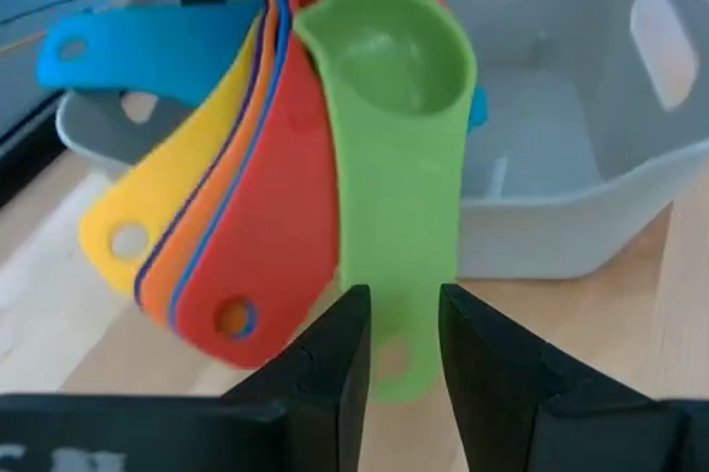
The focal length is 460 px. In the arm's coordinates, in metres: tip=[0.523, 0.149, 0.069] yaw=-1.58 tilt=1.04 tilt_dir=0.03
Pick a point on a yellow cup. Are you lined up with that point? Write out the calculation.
Yellow cup: at (152, 204)
Where the gripper would land, going straight down: (403, 316)
Error right in the picture ≈ -0.068 m
Error up in the picture ≈ 0.029 m
Picture right, in the arm's axes = (cos(yaw), sin(yaw)) = (cos(-1.58), sin(-1.58)) = (-0.009, -1.000)
Picture up, in the arm's axes = (-sin(yaw), cos(yaw)) = (1.000, -0.009)
Move = error right × picture right + error up × picture up = -0.068 × (-0.009, -1.000) + 0.029 × (1.000, -0.009) = (0.030, 0.068) m
Target = tip + move = (0.523, 0.149) + (0.030, 0.068) = (0.553, 0.217) m
Distance to move = √(0.030² + 0.068²) = 0.074 m
Lined up (within 0.02 m)? 0.074 ≥ 0.02, so no
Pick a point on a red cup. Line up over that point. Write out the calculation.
Red cup: at (280, 217)
Where the gripper would land, going straight down: (403, 316)
Error right in the picture ≈ -0.030 m
Error up in the picture ≈ 0.021 m
Picture right, in the arm's axes = (cos(yaw), sin(yaw)) = (cos(-1.58), sin(-1.58)) = (-0.009, -1.000)
Picture up, in the arm's axes = (-sin(yaw), cos(yaw)) = (1.000, -0.009)
Move = error right × picture right + error up × picture up = -0.030 × (-0.009, -1.000) + 0.021 × (1.000, -0.009) = (0.021, 0.030) m
Target = tip + move = (0.523, 0.149) + (0.021, 0.030) = (0.544, 0.179) m
Distance to move = √(0.021² + 0.030²) = 0.037 m
Lined up already (within 0.02 m)? 0.037 ≥ 0.02, so no
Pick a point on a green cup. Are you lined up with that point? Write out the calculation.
Green cup: at (384, 131)
Where the gripper would land, going straight down: (403, 316)
Error right in the picture ≈ -0.002 m
Error up in the picture ≈ 0.043 m
Picture right, in the arm's axes = (cos(yaw), sin(yaw)) = (cos(-1.58), sin(-1.58)) = (-0.009, -1.000)
Picture up, in the arm's axes = (-sin(yaw), cos(yaw)) = (1.000, -0.009)
Move = error right × picture right + error up × picture up = -0.002 × (-0.009, -1.000) + 0.043 × (1.000, -0.009) = (0.043, 0.002) m
Target = tip + move = (0.523, 0.149) + (0.043, 0.002) = (0.566, 0.151) m
Distance to move = √(0.043² + 0.002²) = 0.043 m
Lined up (within 0.02 m)? 0.043 ≥ 0.02, so no
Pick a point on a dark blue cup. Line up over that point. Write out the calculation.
Dark blue cup: at (281, 57)
Where the gripper would land, going straight down: (403, 316)
Error right in the picture ≈ -0.031 m
Error up in the picture ≈ 0.063 m
Picture right, in the arm's axes = (cos(yaw), sin(yaw)) = (cos(-1.58), sin(-1.58)) = (-0.009, -1.000)
Picture up, in the arm's axes = (-sin(yaw), cos(yaw)) = (1.000, -0.009)
Move = error right × picture right + error up × picture up = -0.031 × (-0.009, -1.000) + 0.063 × (1.000, -0.009) = (0.063, 0.030) m
Target = tip + move = (0.523, 0.149) + (0.063, 0.030) = (0.586, 0.179) m
Distance to move = √(0.063² + 0.030²) = 0.070 m
Lined up already (within 0.02 m)? 0.070 ≥ 0.02, so no
